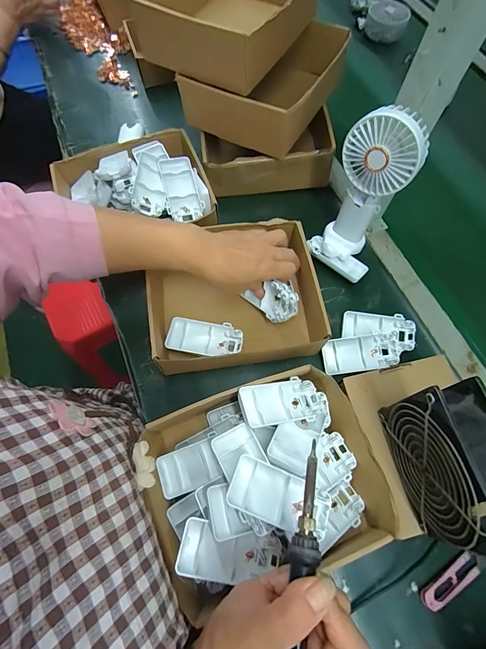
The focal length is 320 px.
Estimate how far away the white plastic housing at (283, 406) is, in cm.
35.3
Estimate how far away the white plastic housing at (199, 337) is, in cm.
41.9
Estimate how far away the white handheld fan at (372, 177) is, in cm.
41.1
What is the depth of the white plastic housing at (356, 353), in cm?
42.5
